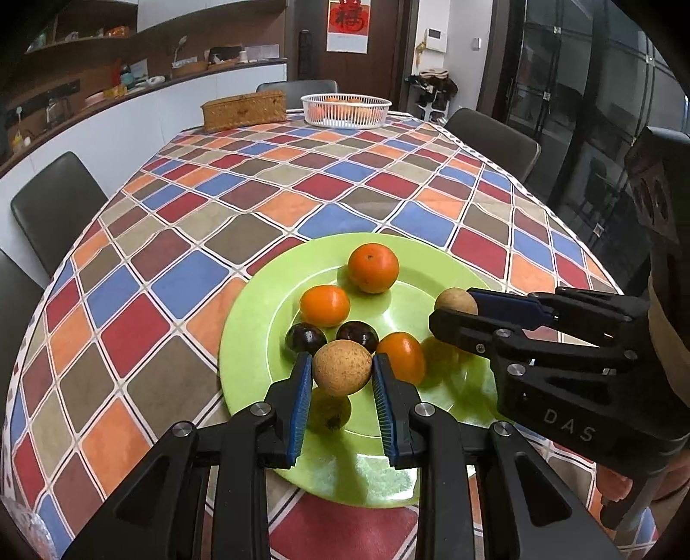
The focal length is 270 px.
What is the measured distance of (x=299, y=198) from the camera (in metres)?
0.328

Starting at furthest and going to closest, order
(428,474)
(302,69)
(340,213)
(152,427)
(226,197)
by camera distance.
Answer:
(302,69) → (226,197) → (340,213) → (152,427) → (428,474)

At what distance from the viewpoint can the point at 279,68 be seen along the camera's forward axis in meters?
1.221

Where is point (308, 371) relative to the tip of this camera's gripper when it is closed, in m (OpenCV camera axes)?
(-0.015, 0.001, -0.015)

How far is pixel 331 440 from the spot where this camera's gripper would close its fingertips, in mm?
51

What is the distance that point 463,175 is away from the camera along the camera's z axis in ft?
1.440

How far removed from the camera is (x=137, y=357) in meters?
0.168

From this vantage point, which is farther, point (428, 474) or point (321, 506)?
point (321, 506)

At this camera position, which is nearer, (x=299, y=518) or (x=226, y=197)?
(x=299, y=518)

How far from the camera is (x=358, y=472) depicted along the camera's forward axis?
0.120 m

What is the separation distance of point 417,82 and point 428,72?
0.413 feet

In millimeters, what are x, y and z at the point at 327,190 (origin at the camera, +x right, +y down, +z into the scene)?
(-19, -141, 347)

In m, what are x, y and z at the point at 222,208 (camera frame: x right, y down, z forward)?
(-0.157, -0.111, 0.312)

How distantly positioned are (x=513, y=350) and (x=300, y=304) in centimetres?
13.9

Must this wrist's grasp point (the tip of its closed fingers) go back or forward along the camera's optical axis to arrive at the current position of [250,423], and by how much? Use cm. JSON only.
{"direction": "back", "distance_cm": 5.6}

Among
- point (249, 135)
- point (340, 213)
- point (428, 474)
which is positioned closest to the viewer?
point (428, 474)

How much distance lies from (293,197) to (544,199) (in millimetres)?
1555

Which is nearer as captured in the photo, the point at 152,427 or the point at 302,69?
the point at 152,427

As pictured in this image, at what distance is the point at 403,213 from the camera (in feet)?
1.044

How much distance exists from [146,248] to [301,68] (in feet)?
7.014

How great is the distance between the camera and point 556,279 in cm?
25.9

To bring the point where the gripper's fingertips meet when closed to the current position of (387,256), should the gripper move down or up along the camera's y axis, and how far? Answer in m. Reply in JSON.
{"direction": "up", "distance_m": 0.064}

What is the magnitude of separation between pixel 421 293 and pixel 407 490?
0.512ft

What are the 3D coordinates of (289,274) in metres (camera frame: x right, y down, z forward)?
(-0.043, -0.015, 0.213)

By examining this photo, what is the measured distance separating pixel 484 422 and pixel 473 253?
0.196m

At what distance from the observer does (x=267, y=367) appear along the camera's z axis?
0.163 meters

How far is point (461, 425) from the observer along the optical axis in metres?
0.077
